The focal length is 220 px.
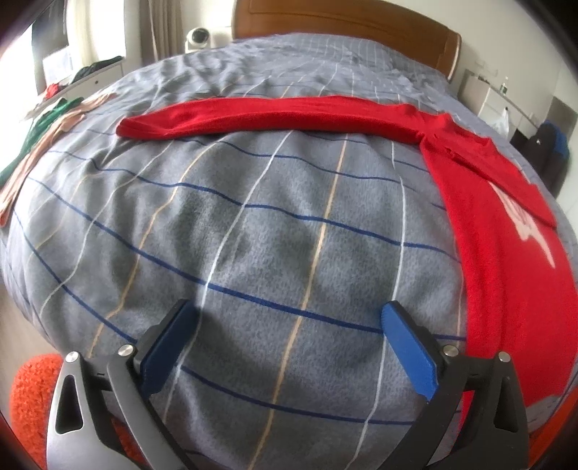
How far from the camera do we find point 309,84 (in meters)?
0.288

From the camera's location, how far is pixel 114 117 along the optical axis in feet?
0.650

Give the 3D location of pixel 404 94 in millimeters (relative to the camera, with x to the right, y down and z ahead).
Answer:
(298, -370, 422)

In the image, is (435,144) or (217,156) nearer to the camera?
(217,156)

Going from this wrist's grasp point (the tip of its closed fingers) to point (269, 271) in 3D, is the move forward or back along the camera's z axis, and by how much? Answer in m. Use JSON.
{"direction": "back", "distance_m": 0.027}

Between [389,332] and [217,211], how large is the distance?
10.7 centimetres

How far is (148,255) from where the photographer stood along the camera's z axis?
10.2 cm

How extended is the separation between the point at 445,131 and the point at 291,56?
0.659 m

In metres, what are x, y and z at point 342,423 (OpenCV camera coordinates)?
(0.025, 0.085, 0.075)

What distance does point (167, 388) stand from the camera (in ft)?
0.241

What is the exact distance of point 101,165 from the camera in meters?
0.142

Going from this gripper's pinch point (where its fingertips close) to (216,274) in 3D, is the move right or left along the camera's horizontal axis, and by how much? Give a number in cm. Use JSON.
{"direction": "left", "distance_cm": 3.3}

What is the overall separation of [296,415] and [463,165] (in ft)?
0.922

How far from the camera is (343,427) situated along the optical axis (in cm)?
7.5

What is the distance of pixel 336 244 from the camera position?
0.113 m

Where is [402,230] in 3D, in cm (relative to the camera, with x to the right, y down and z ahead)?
(6.9, -0.6, 12.1)

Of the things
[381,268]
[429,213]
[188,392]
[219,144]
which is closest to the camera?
[188,392]

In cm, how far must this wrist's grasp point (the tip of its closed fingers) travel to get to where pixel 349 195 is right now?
7.4

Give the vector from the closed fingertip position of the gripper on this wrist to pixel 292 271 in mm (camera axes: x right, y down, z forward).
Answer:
(2, -20, -26)

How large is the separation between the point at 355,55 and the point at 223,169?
4.170 feet

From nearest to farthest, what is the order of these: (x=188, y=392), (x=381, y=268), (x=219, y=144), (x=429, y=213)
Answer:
(x=188, y=392)
(x=381, y=268)
(x=429, y=213)
(x=219, y=144)

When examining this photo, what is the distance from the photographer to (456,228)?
0.412ft

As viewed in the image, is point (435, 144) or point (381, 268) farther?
point (435, 144)

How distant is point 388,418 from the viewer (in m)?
0.075

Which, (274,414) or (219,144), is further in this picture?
(219,144)

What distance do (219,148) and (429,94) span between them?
989mm

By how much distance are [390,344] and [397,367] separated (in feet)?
0.047
